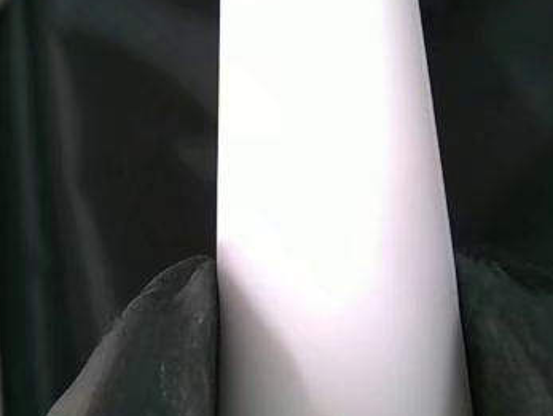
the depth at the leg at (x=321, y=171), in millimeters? Approx. 89 mm.
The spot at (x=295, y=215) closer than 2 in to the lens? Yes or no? No.
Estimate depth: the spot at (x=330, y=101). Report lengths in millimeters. Approx. 93 mm.
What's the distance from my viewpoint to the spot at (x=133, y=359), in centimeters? Approx. 6.8 cm.
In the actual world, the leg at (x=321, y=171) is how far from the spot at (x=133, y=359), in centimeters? Approx. 3.7 cm.
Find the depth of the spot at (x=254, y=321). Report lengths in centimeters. Approx. 8.5 cm.
